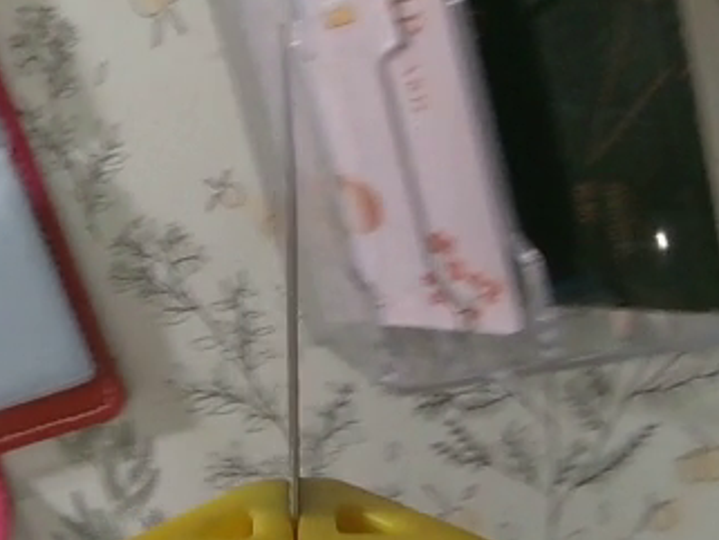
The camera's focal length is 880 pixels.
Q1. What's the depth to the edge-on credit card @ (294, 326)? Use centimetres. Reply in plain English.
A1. From where the picture was taken, the edge-on credit card @ (294, 326) is about 22.3 cm away.

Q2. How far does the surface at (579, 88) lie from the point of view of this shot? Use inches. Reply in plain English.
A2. The surface at (579, 88) lies at roughly 6.6 in from the camera.

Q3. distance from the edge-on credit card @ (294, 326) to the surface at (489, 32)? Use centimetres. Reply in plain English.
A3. In the real scene, the edge-on credit card @ (294, 326) and the surface at (489, 32) are separated by 8.9 cm, point to point.

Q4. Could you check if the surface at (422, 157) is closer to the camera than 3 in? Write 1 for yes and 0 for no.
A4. 0

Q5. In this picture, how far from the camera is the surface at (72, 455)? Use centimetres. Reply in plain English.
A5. The camera is separated from the surface at (72, 455) by 23.5 cm.

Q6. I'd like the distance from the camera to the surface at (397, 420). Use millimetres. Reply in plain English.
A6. The z-distance from the camera to the surface at (397, 420) is 237 mm.

